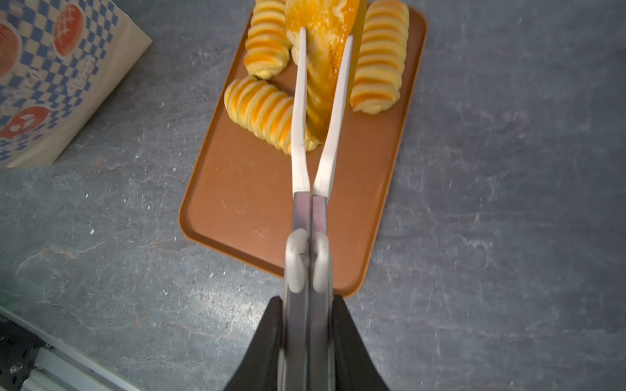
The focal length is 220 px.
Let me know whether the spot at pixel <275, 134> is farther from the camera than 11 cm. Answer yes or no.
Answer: yes
